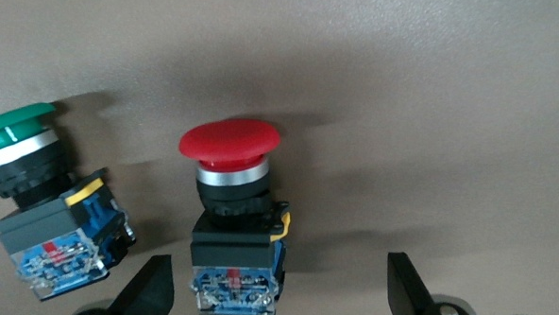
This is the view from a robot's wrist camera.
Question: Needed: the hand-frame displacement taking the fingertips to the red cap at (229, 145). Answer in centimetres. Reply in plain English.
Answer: You'd move 1.8 cm left, 5.6 cm up and 1.9 cm back.

